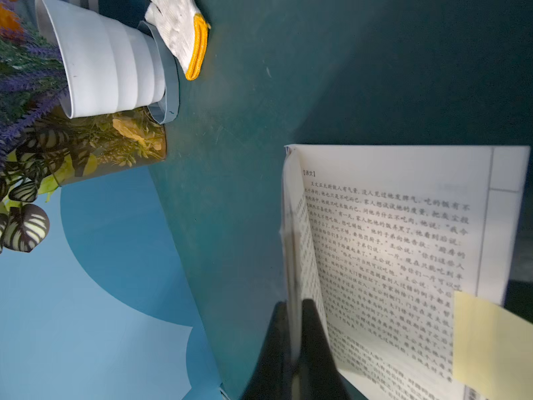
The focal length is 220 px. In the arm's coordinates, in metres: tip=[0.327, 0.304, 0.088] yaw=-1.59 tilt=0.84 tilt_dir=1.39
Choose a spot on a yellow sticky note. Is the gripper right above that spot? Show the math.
Yellow sticky note: at (511, 360)
Where the gripper would land: (371, 258)
Gap right in the image ~ 0.064 m
Gap up in the image ~ -0.019 m
Image right, in the arm's axes = (cos(yaw), sin(yaw)) = (cos(-1.59), sin(-1.59)) = (-0.019, -1.000)
Image up, in the arm's axes = (-sin(yaw), cos(yaw)) = (1.000, -0.019)
Move = gap right * image right + gap up * image up = 0.064 * (-0.019, -1.000) + (-0.019) * (1.000, -0.019) = (-0.020, -0.064) m
Target = tip + move = (0.327, 0.304) + (-0.020, -0.064) = (0.307, 0.240) m
Distance to move = sqrt((-0.020)**2 + (-0.064)**2) = 0.067 m
Lined up (within 0.02 m)? 0.067 >= 0.02, so no
